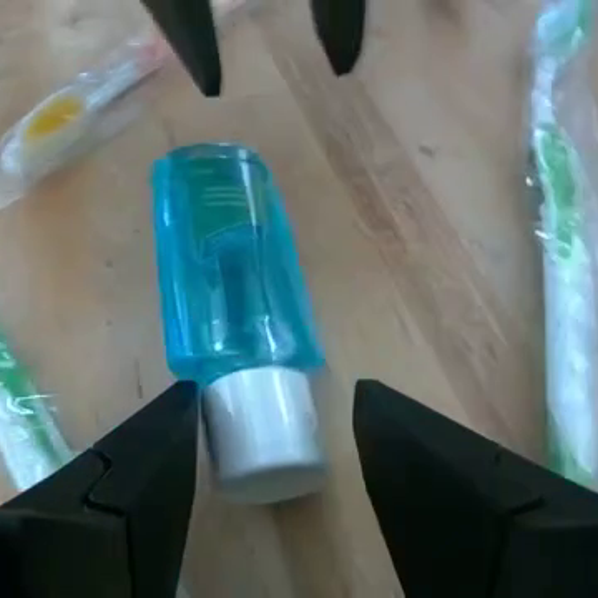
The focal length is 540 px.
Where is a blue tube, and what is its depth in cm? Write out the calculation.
Location: (231, 299)
Edges: (164, 340), (311, 304)
Apparent size = √((311 − 164)² + (340 − 304)²) = 151 px
Real size ≈ 3.4 cm
Distance from the camera = focal length × real size ÷ apparent size = 540 × 3.4 ÷ 151 = 12.2 cm
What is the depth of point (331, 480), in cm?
10.9
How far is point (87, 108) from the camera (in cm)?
18.3
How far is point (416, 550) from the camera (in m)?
0.079
